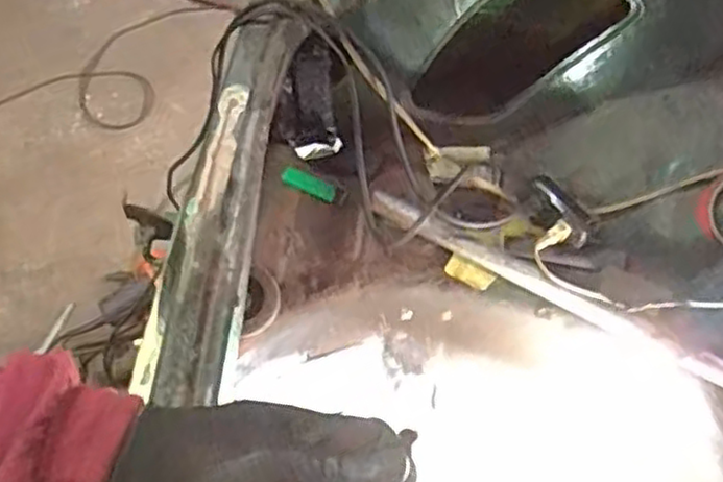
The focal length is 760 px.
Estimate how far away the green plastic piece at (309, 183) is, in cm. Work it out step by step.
Opposite edges: (281, 172), (337, 197)
Actual span: about 7.4 cm
Apparent span = sqrt((337 - 281)^2 + (197 - 172)^2) = 61 px
Depth = focal length * actual span / apparent span = 760 * 7.4 / 61 = 92.2 cm
